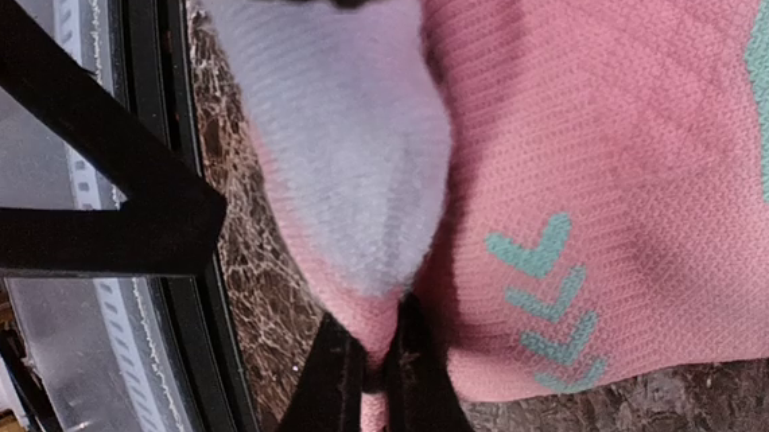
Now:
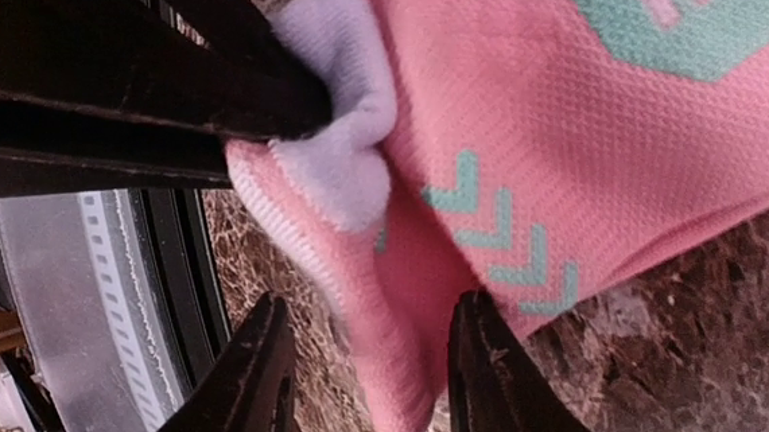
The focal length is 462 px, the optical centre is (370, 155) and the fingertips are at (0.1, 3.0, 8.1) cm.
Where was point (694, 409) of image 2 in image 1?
out of view
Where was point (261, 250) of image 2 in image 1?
[280, 291]
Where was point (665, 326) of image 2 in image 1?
[699, 404]
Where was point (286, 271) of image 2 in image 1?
[307, 315]
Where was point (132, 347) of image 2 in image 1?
[133, 359]
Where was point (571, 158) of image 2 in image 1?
[666, 269]
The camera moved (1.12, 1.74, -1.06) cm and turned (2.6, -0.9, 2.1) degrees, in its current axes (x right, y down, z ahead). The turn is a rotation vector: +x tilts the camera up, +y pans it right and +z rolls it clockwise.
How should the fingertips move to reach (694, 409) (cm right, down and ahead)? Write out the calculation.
Match in image 1: out of view, so can't triangulate
Depth by eye ~ 7.2 cm
Right of the camera ~ 7.0 cm
Down from the camera ~ 5.5 cm
Offset = (right, down, depth) - fingertips = (7.0, 5.5, 7.2) - (0.1, 3.0, 8.1) = (6.9, 2.5, -0.9) cm
Is that point where the fingertips would close? no
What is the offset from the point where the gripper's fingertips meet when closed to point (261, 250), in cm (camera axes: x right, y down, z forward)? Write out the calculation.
Match in image 1: (280, 291)
Lens distortion: small
Without the rotation = (280, 291) rotated by (-2.6, 0.9, -2.1) degrees = (292, 317)
Shift in y = 317 - 250 = 67 px
Pixels from centre = 317 - 155 = 162 px
Depth = (focal length * move down - pixels from centre * move ahead) / shift = (462 * 1.74 - 162 * (-1.06)) / 67 = (803.88 - (-171.72)) / 67 = 975.6 / 67 = 14.6 cm
Right of the camera = (x - centre x) * depth / focal length = (261 - 370) * 14.6 / 462 = -3.4 cm
Down from the camera = (y - centre y) * depth / focal length = (250 - 155) * 14.6 / 462 = 3.0 cm
Offset = (right, down, depth) - fingertips = (-3.4, 3.0, 14.6) - (0.1, 3.0, 8.1) = (-3.5, 0.0, 6.5) cm
Is that point where the fingertips would close? no
